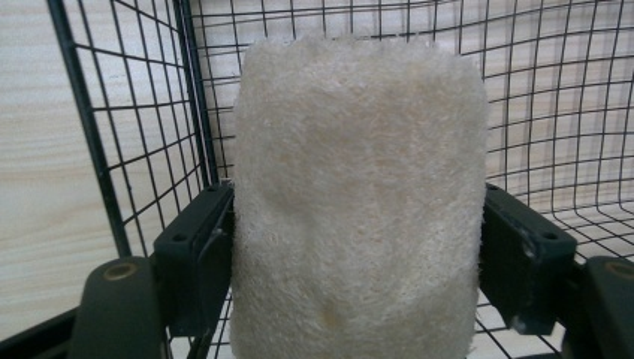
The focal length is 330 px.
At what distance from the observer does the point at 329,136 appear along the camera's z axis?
0.213 feet

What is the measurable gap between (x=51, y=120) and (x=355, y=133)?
5.77 inches

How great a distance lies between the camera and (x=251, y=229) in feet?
0.245

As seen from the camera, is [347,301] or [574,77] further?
[574,77]

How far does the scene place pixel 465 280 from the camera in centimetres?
7.7

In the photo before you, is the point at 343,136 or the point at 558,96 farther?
the point at 558,96

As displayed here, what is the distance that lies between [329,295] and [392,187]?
0.086 feet

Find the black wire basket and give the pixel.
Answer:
(135,135)

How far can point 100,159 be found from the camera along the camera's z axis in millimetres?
69

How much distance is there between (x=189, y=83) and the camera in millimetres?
140

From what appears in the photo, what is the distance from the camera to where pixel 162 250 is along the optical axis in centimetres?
6.4

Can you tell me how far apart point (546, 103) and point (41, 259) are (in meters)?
0.264

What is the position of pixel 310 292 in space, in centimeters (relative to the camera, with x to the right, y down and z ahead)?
(-0.1, 2.4, 6.9)

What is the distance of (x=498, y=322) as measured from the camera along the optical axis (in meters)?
0.194

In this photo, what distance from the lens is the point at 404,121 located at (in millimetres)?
65

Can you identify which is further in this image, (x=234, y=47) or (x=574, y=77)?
(x=574, y=77)

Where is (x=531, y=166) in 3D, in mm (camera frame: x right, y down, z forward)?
(115, -7, 173)

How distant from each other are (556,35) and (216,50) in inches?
6.36
